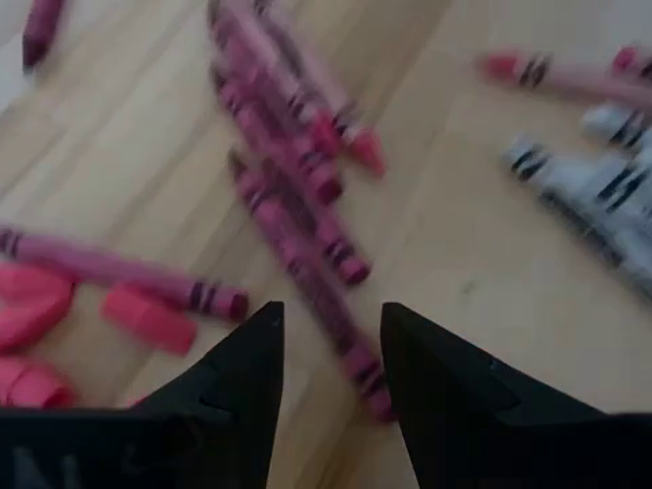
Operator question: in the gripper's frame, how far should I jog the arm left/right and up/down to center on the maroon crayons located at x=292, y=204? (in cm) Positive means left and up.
(1.1, 2.4)
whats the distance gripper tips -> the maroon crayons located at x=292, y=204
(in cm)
3.9
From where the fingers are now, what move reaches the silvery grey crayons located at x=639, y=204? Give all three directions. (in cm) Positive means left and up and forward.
(-9.1, 2.4, 2.9)
